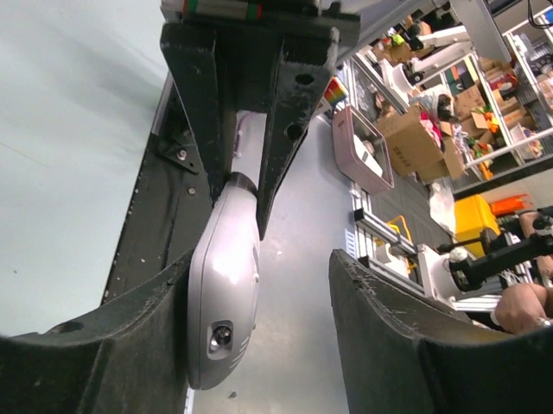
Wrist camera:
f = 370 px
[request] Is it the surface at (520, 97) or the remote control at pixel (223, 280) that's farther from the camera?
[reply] The more distant is the surface at (520, 97).
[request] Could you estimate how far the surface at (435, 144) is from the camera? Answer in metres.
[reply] 3.351 m, roughly.
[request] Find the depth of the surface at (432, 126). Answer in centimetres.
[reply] I'd say 343.6 cm.
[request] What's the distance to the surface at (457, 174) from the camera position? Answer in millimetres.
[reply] 3753 mm from the camera.
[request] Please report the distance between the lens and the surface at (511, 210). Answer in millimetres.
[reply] About 3899 mm from the camera.
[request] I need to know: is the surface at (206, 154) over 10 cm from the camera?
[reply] Yes.
